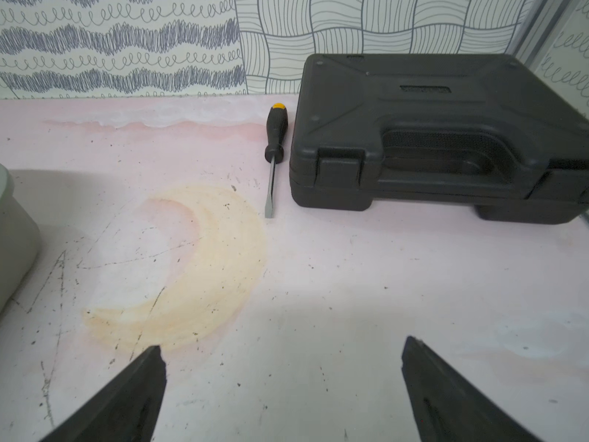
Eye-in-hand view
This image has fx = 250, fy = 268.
If I'm looking through this camera, how far away is pixel [385, 302] in centimeters?
It's 17.9 centimetres away.
How far is pixel [152, 155] from pixel [331, 372] in centimeters?
About 27.8 centimetres apart.
Hey, which is nearer the camera, pixel [331, 372] or pixel [131, 281]?
Pixel [331, 372] sits closer.
Need to know if pixel [559, 177] is further from the camera than pixel [152, 155]. Answer yes or no.
No
Are the camera and pixel [224, 283] separated by more than 11 centimetres? Answer yes or no.
Yes
What's the distance to pixel [553, 53] from the camera position in centimeters?
32.9 centimetres from the camera.
Q: distance between pixel [224, 283] and pixel [131, 281] in centimeters?
My estimate is 7.3 centimetres.
